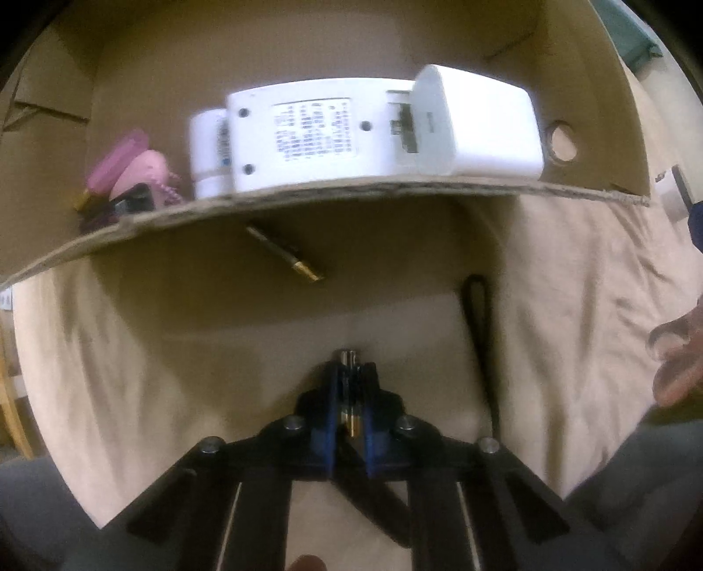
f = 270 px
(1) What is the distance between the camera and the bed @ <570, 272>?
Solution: I'd say 0.130 metres.
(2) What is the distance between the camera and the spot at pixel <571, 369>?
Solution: I'd say 0.124 metres.
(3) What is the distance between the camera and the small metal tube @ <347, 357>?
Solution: I'd say 0.115 metres.
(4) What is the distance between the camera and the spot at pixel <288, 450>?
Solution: I'd say 0.069 metres.
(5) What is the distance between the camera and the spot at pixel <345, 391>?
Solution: I'd say 0.107 metres.
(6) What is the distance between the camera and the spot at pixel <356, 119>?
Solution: I'd say 0.083 metres.
